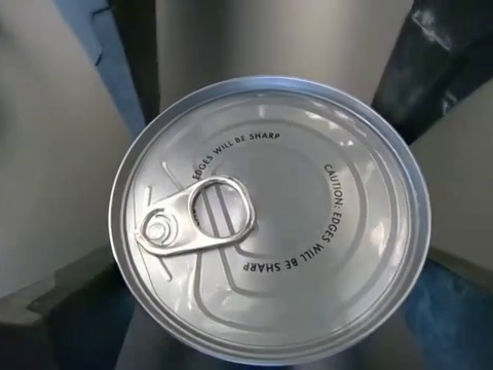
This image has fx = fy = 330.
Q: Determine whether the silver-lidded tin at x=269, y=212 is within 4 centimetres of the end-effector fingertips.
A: Yes.
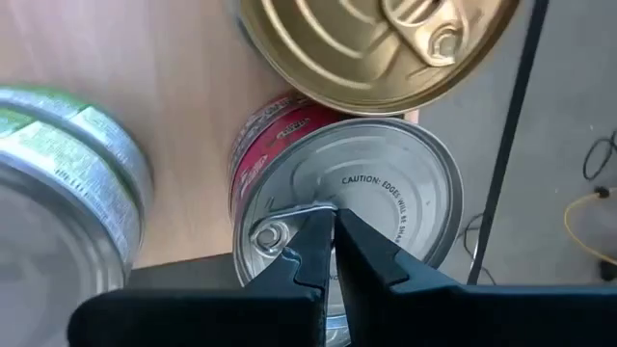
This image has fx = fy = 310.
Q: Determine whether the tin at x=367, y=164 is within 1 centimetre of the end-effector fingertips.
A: No.
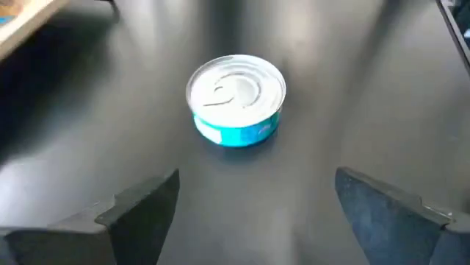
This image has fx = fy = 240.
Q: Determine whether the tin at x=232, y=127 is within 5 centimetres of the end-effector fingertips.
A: No.
